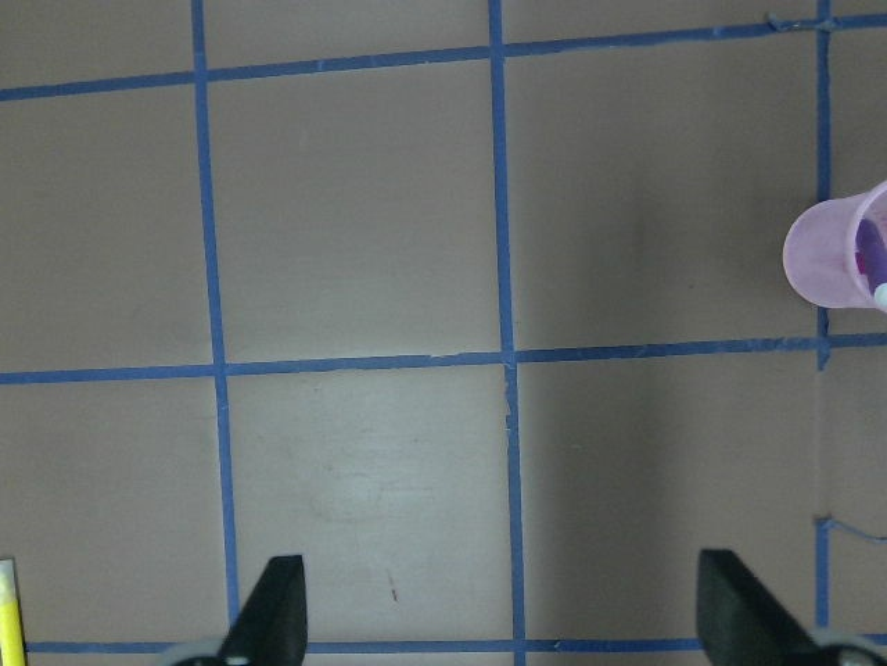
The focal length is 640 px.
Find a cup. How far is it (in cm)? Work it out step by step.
Position in the image: (825, 264)
Edges: (835, 200), (835, 308)
Size in the image = 308 - 200 = 108 px
Real size ≈ 7.5 cm
Depth = focal length * real size / size in the image = 640 * 7.5 / 108 = 44.4 cm
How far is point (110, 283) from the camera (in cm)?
54.2
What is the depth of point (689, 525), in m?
0.513
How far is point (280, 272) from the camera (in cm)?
52.9
